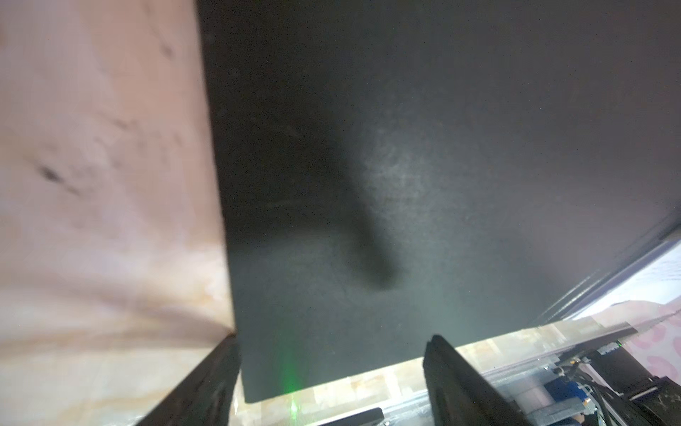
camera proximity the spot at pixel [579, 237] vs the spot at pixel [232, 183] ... the spot at pixel [232, 183]
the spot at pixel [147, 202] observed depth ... 5.0 cm
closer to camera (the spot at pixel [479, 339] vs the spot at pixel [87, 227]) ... the spot at pixel [87, 227]
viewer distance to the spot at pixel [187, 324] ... 7.8 cm
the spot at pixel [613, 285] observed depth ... 19.0 cm
